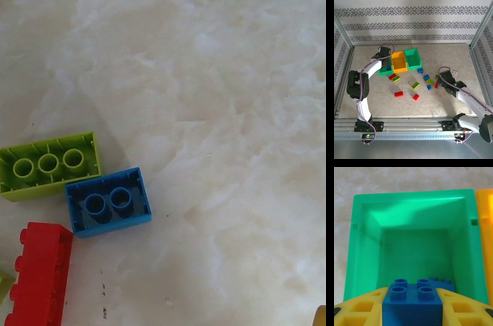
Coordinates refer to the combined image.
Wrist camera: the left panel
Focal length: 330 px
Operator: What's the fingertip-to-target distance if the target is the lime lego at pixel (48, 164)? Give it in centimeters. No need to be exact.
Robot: The separation between the fingertips and the lime lego at pixel (48, 164) measures 15 centimeters.
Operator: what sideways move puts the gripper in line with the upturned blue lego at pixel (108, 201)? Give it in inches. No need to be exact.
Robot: With respect to the gripper tips, the lateral displacement of the upturned blue lego at pixel (108, 201) is 1 inch left.
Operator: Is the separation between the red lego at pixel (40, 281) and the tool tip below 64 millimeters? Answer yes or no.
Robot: no
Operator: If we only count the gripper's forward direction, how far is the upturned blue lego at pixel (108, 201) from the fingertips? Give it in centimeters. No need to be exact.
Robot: Moving straight along its axis, the tool tip reaches the level of the upturned blue lego at pixel (108, 201) after 12 centimeters.
